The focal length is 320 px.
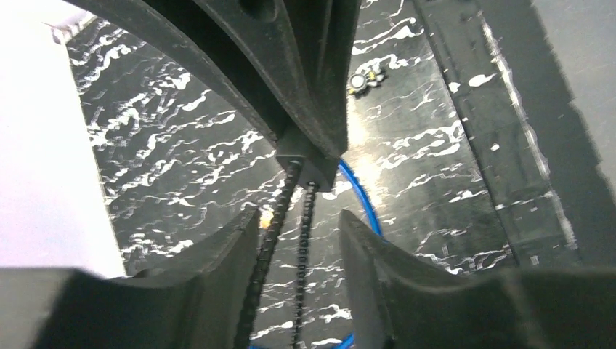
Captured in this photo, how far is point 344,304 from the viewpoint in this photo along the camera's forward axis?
48.8 centimetres

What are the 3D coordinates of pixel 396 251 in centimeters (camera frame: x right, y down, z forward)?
(2.8, 2.2, 9.2)

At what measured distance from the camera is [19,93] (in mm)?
632

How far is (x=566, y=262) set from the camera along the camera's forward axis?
0.380 metres

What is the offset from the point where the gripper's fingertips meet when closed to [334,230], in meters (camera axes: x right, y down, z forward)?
(0.053, 0.064, 0.341)

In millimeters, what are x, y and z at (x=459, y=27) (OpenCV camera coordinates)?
(211, -201, 418)

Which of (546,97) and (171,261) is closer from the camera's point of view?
(171,261)

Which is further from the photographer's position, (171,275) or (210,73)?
(210,73)

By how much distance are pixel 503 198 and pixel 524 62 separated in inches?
6.78

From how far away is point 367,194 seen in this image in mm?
469

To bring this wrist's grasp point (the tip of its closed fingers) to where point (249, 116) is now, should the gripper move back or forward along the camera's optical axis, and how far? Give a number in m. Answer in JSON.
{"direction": "back", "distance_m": 0.027}

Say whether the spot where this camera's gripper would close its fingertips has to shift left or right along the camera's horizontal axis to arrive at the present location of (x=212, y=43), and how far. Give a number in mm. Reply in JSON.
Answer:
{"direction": "left", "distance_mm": 25}

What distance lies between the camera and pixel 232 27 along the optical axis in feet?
0.263

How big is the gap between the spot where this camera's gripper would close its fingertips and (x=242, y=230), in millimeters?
39

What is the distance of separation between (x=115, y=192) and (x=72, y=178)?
0.312ft

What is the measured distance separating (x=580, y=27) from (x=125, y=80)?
29.85 inches

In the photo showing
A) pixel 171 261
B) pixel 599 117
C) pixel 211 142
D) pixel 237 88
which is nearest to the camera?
pixel 171 261

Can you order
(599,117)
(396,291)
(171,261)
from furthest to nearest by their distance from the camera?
(599,117) → (171,261) → (396,291)

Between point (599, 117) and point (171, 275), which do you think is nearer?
point (171, 275)

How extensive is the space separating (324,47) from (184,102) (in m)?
0.550

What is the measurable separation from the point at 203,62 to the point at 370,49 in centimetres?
41.6

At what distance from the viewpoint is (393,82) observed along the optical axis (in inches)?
17.77

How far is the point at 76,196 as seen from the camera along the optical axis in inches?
26.01

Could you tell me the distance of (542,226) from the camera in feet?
1.274

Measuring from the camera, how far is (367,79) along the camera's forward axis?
17.76 inches

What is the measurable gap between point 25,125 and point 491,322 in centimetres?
82.9

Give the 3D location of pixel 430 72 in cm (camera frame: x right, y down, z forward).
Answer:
(17.8, -14.5, 43.3)
